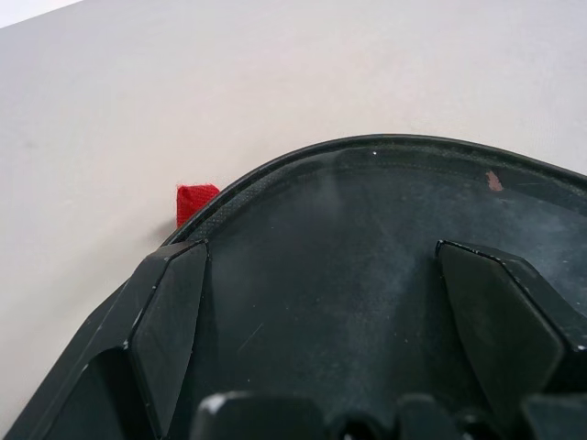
[INFO] viewer distance to the table tennis paddle located at column 368, row 275: 0.10 metres
[INFO] depth margin the point at column 421, row 170 over the point at column 407, row 369: 0.04 metres
[INFO] real distance the table tennis paddle located at column 368, row 275 to the point at column 324, row 319: 0.02 metres
[INFO] nearer the camera, the point at column 442, row 178 or the point at column 195, row 147: the point at column 442, row 178
[INFO] how much farther the point at column 427, row 134 is than the point at column 419, row 324: 0.06 metres
[INFO] the point at column 324, row 319 z distance from camera: 0.10 metres
